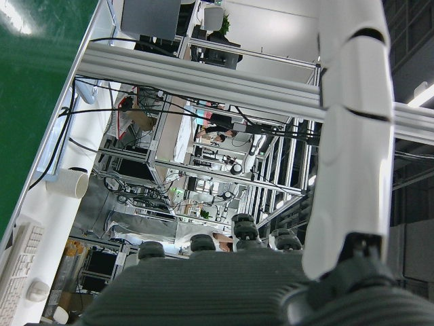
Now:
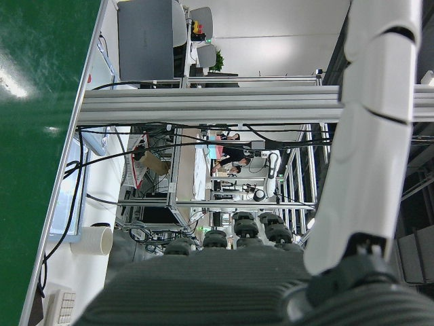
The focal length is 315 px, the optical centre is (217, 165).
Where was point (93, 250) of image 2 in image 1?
[67, 192]
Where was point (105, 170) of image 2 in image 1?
[90, 117]
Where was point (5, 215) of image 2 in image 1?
[2, 152]
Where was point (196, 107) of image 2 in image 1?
[191, 80]
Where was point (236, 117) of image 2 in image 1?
[226, 98]
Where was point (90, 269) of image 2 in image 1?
[61, 210]
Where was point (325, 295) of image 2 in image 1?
on the gripper
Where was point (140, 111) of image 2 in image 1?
[136, 73]
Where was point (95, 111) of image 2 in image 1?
[94, 63]
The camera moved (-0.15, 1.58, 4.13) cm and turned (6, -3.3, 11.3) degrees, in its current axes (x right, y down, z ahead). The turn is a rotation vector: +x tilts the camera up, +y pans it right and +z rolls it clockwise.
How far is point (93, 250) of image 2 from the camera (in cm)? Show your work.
In image 1: (67, 192)
Lens distortion: small
Corrected for the turn = (67, 192) rotated by (-6, 3.3, -11.3) degrees = (97, 252)
Disparity in x = 97 - 93 = 4 px, too small to triangulate
Depth ~ 89.7 cm
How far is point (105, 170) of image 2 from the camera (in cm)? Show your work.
In image 1: (90, 117)
Lens distortion: small
Corrected for the turn = (90, 117) rotated by (-6, 3.3, -11.3) degrees = (108, 174)
Disparity in y = 174 - 170 = 4 px, too small to triangulate
Depth ~ 112.5 cm
